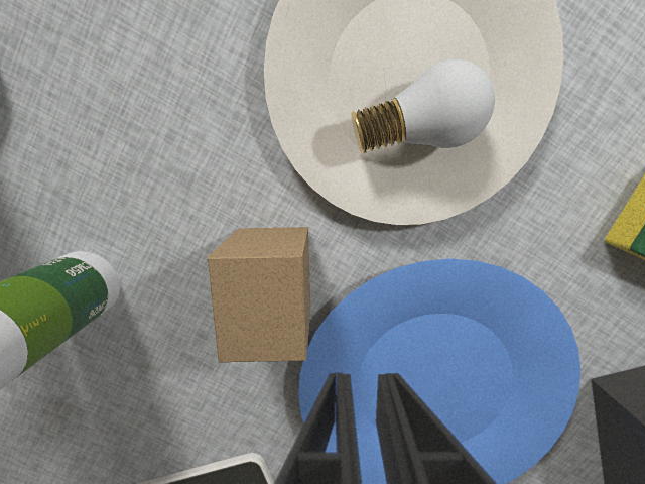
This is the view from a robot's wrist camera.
distance from camera to the box near column 261, row 294 = 19.3cm.
the bulb near column 430, row 110 depth from viewpoint = 19.3cm.
range the spot at column 437, row 20 to the box near column 261, row 294 = 19.4cm.
further back: the plate near column 382, row 59 or the spot at column 429, row 398 = The spot at column 429, row 398.
